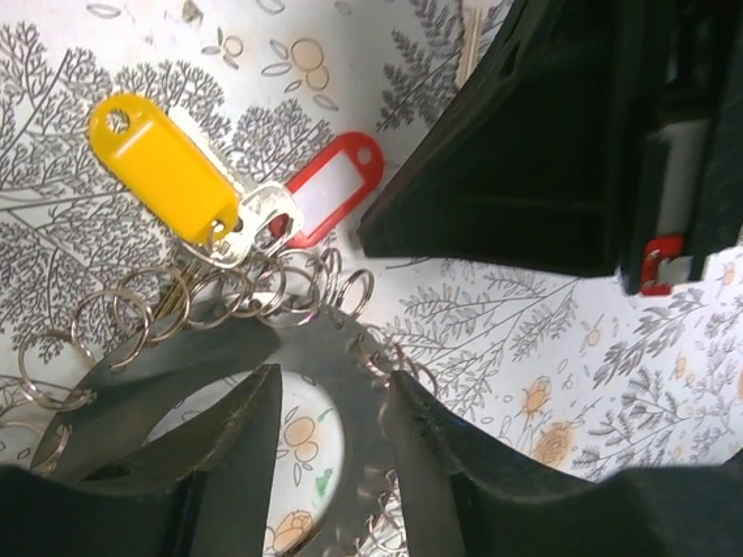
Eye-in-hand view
- What's the grasp width for the yellow-tagged key @ [146, 150]?
[A] 22 millimetres
[B] 5 millimetres
[C] 44 millimetres
[D] 11 millimetres
- A
- From the camera, how far is the yellow-tagged key @ [146, 150]?
[A] 144 millimetres
[B] 309 millimetres
- A
- How far does the yellow-tagged key @ [146, 150] sit from the red tag @ [341, 176]?
[A] 66 millimetres
[B] 33 millimetres
- A
